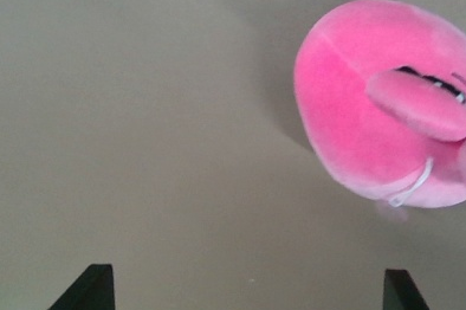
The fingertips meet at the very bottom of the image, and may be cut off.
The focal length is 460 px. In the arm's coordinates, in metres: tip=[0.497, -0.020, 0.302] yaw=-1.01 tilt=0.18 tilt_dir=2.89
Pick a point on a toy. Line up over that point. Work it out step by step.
Toy: pixel (405, 109)
Spot straight below the gripper: (305, 125)
Gap right in the picture ~ 0.067 m
Gap up in the picture ~ 0.049 m
Picture right, in the arm's axes = (cos(yaw), sin(yaw)) = (cos(-1.01), sin(-1.01)) = (0.532, -0.847)
Picture up, in the arm's axes = (-sin(yaw), cos(yaw)) = (0.847, 0.532)
Move = gap right * picture right + gap up * picture up = 0.067 * (0.532, -0.847) + 0.049 * (0.847, 0.532) = (0.077, -0.031) m
New position = tip + move = (0.497, -0.020) + (0.077, -0.031) = (0.574, -0.051) m
Distance to move = sqrt(0.077**2 + (-0.031)**2) = 0.083 m
Lined up already (within 0.02 m)? 0.083 >= 0.02, so no
